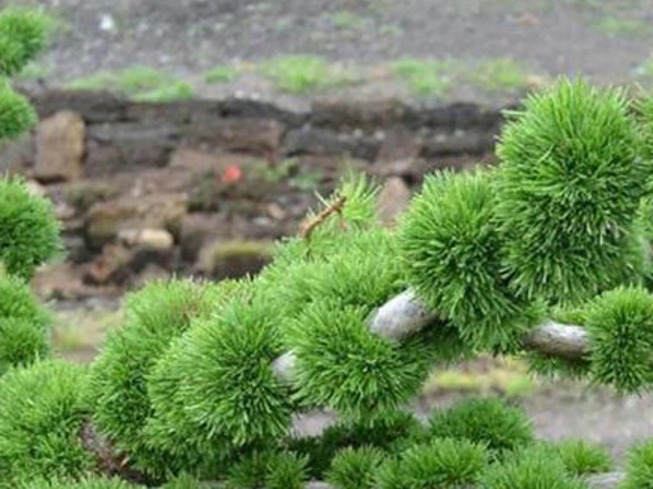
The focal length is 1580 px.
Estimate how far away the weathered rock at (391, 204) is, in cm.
881.2
